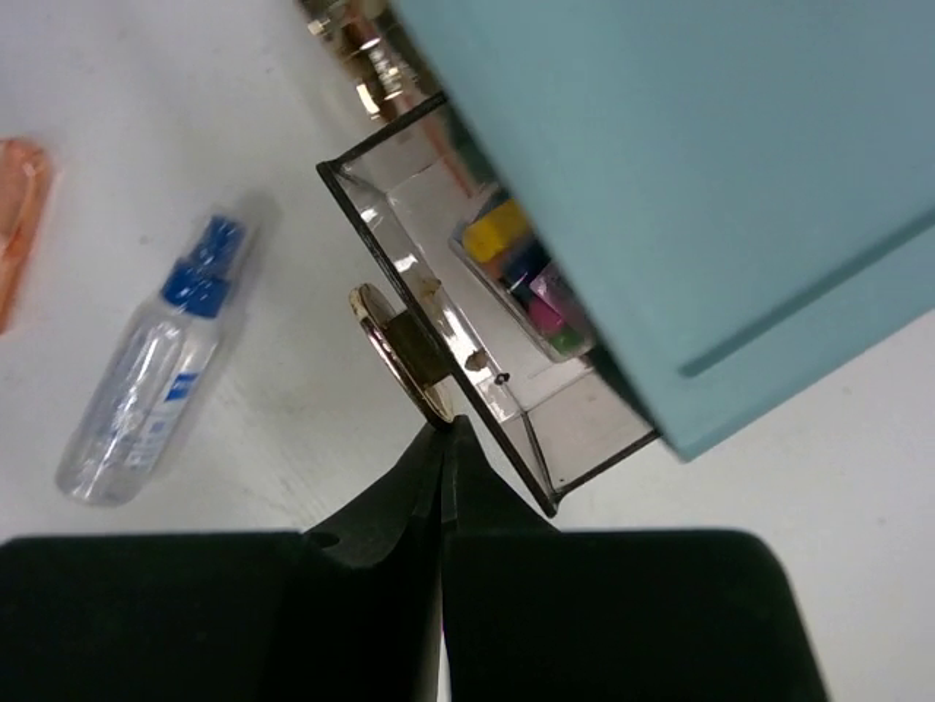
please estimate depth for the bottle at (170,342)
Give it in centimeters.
22.5 cm.

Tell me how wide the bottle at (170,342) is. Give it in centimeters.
3.3 cm.

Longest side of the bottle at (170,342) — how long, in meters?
0.130 m.

